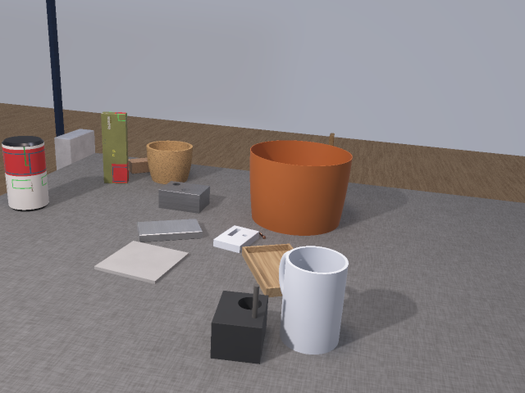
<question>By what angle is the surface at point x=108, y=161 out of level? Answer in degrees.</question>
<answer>90</answer>
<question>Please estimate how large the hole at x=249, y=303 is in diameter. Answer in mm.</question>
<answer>26</answer>
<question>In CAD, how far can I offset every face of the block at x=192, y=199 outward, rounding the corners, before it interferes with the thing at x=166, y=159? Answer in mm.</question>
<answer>77</answer>
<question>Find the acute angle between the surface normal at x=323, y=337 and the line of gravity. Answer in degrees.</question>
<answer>90</answer>
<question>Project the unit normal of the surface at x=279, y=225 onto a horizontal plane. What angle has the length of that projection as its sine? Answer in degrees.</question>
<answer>83</answer>
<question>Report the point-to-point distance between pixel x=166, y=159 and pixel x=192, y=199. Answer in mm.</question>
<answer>166</answer>
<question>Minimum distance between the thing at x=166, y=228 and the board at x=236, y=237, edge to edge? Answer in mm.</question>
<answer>30</answer>
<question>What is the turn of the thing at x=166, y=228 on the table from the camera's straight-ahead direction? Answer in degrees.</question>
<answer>72</answer>
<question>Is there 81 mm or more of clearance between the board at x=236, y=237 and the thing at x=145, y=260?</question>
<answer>No</answer>
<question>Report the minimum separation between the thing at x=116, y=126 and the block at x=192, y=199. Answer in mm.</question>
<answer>126</answer>
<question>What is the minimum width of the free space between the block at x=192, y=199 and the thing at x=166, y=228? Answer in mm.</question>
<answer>57</answer>
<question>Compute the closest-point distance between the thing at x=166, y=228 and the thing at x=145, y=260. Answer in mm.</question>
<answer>7</answer>
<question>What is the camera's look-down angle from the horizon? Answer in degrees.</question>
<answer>19</answer>
